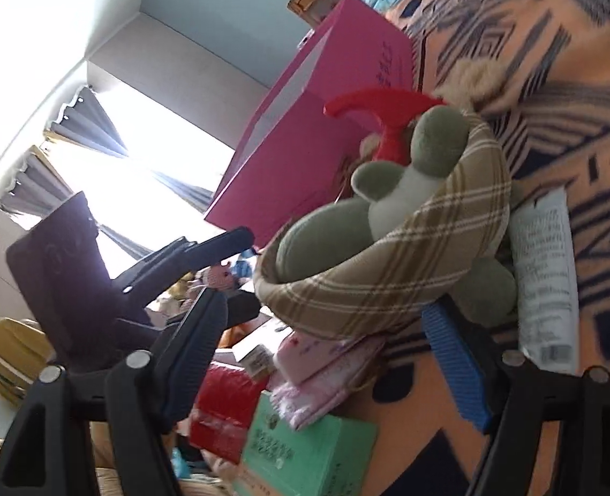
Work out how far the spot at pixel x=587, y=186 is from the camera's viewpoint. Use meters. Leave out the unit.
0.111
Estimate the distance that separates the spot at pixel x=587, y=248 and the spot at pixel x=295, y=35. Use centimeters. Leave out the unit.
282.3
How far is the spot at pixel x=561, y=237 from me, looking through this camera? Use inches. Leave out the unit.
4.4
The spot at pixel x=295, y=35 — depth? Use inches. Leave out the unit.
91.0
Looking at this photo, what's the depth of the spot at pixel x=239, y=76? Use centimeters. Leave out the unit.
281.6
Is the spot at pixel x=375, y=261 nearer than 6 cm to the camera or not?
no
